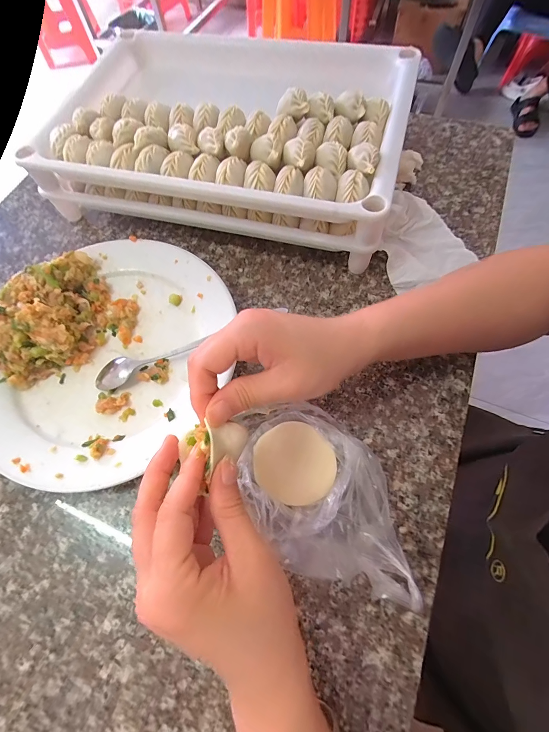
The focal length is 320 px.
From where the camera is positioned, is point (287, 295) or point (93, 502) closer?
point (93, 502)

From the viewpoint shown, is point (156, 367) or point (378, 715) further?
point (156, 367)

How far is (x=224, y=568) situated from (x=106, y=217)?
0.41m

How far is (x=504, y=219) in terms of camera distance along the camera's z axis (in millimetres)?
1290

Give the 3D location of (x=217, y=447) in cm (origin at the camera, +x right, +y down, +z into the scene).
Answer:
(-3.3, 4.8, 18.5)

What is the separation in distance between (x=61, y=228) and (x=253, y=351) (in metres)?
0.36

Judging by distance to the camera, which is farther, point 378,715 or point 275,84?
point 275,84

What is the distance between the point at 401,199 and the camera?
349 millimetres

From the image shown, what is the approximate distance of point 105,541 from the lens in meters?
0.25

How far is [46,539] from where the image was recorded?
25.6 centimetres

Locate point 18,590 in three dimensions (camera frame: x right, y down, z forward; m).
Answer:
(-0.195, 0.171, 0.243)

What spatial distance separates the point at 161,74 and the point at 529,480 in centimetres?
62.2

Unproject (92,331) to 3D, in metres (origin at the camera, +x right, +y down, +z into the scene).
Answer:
(-0.180, -0.034, 0.315)

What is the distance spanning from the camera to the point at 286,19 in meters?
1.75

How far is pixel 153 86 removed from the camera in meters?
0.44

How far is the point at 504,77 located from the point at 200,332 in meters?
2.65

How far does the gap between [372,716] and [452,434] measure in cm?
19.8

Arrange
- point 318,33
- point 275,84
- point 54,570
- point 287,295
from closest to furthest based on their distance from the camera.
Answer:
point 54,570 < point 287,295 < point 275,84 < point 318,33

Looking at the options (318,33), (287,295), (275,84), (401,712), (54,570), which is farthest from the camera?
(318,33)

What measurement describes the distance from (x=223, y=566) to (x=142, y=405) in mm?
164

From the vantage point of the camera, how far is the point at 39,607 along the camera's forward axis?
0.779ft

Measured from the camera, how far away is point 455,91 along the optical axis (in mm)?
1333

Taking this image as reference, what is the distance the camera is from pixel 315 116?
324 mm
